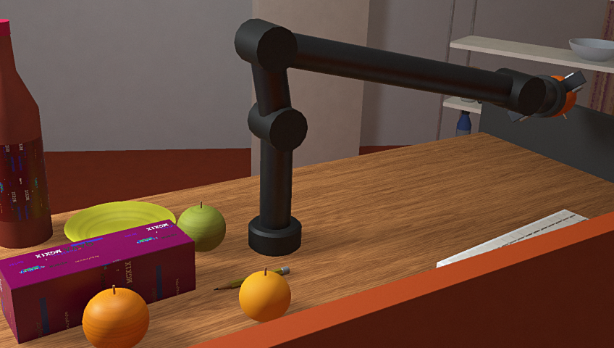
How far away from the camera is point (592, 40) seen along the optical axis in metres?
2.357

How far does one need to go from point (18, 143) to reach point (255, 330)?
639 millimetres

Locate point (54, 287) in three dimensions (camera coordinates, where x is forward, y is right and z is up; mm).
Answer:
(737, -273, -122)

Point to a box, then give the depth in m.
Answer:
(90, 269), 0.755 m

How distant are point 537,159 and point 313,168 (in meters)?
0.450

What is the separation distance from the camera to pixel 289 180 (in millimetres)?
919

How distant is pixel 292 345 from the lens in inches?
13.83

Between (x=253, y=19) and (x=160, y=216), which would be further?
(x=160, y=216)

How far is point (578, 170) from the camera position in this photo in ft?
4.223

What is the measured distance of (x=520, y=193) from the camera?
1.173 metres

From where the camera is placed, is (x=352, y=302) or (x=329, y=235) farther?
(x=329, y=235)

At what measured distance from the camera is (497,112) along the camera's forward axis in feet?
4.727

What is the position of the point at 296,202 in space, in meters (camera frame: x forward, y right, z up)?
(1.105, -0.017, -0.046)

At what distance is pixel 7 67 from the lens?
2.833 feet

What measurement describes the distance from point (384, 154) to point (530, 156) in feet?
0.964

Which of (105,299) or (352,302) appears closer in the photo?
(352,302)

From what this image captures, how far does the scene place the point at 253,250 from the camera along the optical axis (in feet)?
3.117
